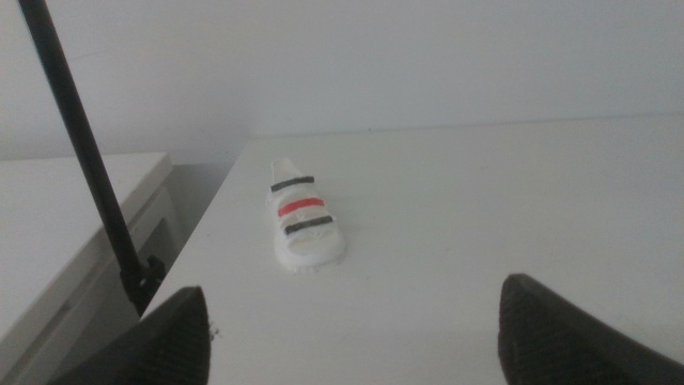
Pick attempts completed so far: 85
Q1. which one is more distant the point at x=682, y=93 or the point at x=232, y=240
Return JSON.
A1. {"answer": "point at x=682, y=93"}

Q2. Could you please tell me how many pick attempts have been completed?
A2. 85 pick attempts

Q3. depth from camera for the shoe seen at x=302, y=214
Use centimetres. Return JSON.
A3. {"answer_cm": 41.1}

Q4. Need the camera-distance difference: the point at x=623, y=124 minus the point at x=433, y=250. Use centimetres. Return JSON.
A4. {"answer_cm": 18.0}

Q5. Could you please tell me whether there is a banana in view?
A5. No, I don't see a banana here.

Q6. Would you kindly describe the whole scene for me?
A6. A white shoe-shaped item with two dark stripes and a red one rests on a plain white surface in front of a pale wall. A black rod slants down on the left beside another white surface. Two dark gripper fingers show at the bottom of the view.

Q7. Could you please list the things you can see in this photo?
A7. A striped white shoe, a black rod, white surfaces, dark gripper fingers

